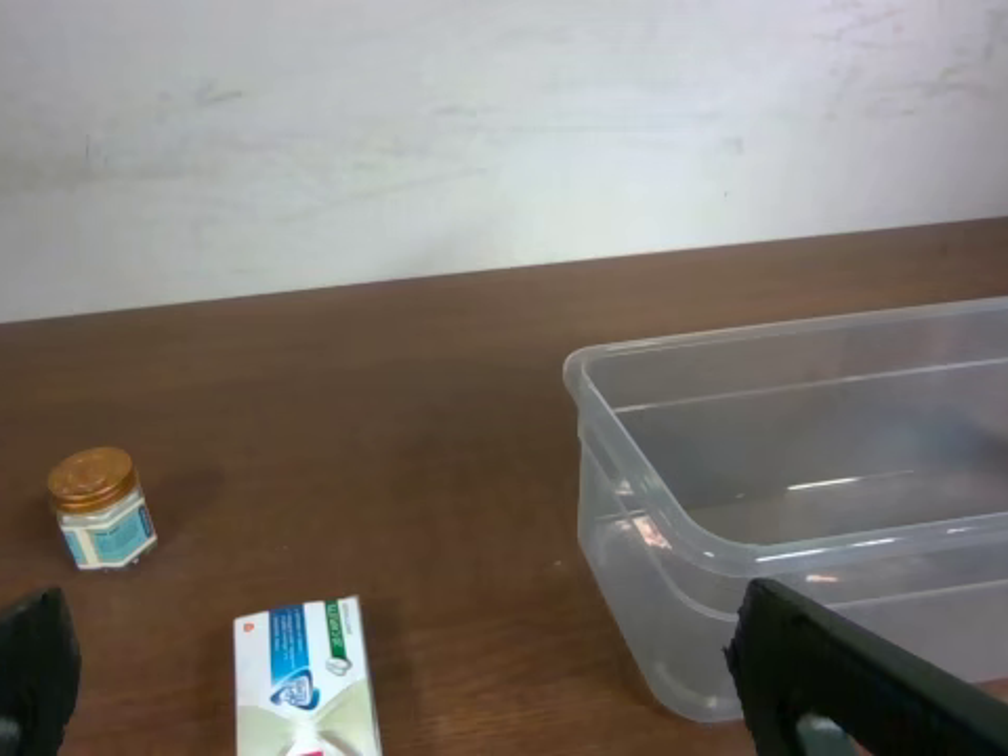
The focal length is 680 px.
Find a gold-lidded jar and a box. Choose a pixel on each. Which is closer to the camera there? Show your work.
Gold-lidded jar: at (99, 505), depth ≈ 31.0 cm
Box: at (305, 681), depth ≈ 24.5 cm
Depths: 24.5 < 31.0
Closer to the camera: box
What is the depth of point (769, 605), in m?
0.087
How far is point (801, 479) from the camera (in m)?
0.358
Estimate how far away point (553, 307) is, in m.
0.562
